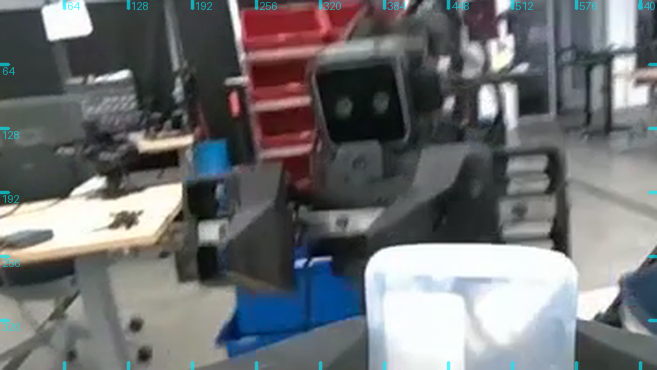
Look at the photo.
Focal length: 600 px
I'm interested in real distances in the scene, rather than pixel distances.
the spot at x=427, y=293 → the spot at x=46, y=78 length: 4.16 m.
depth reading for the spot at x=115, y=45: 3.81 m.
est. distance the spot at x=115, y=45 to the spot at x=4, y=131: 1.51 m.
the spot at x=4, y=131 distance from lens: 2.44 m.
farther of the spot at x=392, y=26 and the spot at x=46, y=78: The spot at x=46, y=78.
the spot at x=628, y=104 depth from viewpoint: 4.49 m.
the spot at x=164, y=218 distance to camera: 1.67 m.
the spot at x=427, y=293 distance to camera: 0.09 m.
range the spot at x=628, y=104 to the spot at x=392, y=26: 4.80 m.
